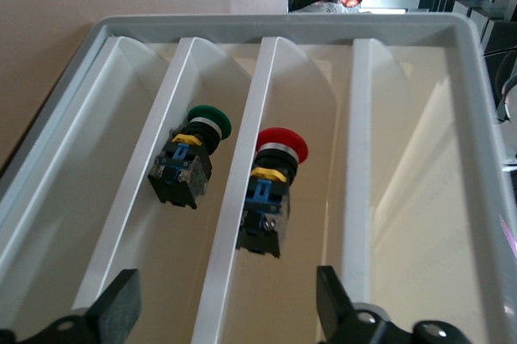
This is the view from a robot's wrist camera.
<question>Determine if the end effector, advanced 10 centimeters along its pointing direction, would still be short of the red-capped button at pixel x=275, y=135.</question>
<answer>no</answer>
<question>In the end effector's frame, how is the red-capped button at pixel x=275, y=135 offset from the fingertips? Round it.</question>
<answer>right: 0.03 meters, up: 0.07 meters, forward: 0.05 meters</answer>
